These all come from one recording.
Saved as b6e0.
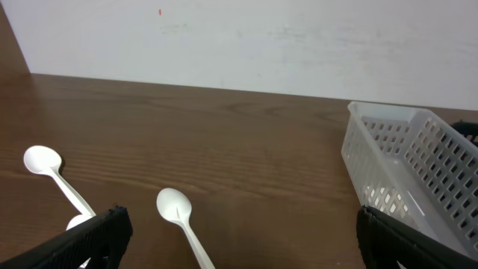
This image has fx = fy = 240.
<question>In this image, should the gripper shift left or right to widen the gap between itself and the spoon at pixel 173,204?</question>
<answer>right</answer>
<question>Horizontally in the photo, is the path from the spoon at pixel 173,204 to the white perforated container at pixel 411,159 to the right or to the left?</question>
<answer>right</answer>
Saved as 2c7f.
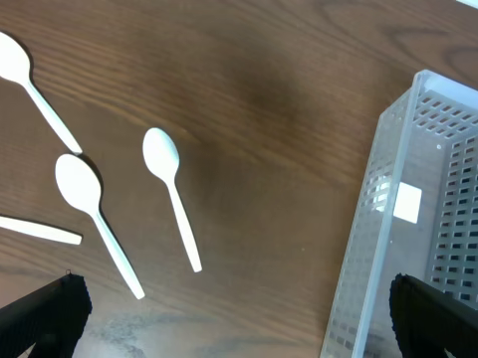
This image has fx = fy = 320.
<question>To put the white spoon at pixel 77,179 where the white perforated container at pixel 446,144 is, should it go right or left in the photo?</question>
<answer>right</answer>
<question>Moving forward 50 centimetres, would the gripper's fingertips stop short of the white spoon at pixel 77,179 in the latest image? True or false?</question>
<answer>false</answer>
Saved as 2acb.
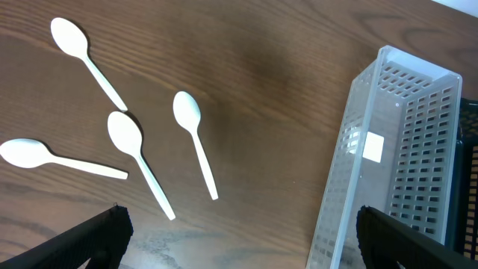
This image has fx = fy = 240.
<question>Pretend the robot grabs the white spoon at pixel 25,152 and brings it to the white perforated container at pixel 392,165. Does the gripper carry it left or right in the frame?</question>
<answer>right</answer>
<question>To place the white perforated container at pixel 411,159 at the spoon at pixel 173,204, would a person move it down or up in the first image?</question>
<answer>down</answer>
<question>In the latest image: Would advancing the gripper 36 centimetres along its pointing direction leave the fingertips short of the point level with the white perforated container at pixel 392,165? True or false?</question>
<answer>false</answer>
